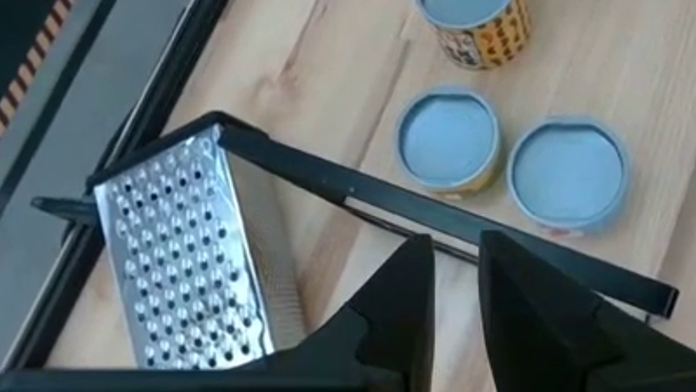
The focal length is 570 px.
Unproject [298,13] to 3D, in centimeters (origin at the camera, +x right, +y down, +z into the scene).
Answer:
(-4.4, -16.5, 50.4)

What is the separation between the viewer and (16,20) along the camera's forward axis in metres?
2.166

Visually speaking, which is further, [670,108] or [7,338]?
[7,338]

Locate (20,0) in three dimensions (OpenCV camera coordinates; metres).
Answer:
(-1.233, -0.739, 2.190)

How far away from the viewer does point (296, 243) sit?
1.463ft

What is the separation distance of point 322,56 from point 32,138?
5.948ft

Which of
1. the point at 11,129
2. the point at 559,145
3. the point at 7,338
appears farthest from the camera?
the point at 11,129

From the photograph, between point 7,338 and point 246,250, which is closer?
point 246,250

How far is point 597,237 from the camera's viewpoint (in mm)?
314

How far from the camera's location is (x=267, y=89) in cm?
49.6

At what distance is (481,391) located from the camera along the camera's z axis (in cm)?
36.4

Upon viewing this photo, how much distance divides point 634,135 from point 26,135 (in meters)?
2.088

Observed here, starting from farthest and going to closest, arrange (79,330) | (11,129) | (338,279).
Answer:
1. (11,129)
2. (79,330)
3. (338,279)

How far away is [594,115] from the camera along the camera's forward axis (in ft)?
1.090

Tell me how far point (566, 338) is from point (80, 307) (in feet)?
1.741

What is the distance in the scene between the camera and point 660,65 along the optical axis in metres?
0.323

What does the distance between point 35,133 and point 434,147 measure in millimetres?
1968

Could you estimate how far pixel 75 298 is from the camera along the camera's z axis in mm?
524

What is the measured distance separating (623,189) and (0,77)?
2.335 m

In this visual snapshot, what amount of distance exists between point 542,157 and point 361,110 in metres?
0.177

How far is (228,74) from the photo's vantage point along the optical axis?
1.702ft

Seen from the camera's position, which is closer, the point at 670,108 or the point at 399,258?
the point at 399,258

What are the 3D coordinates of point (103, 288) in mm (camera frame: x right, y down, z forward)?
(-210, 79, 514)
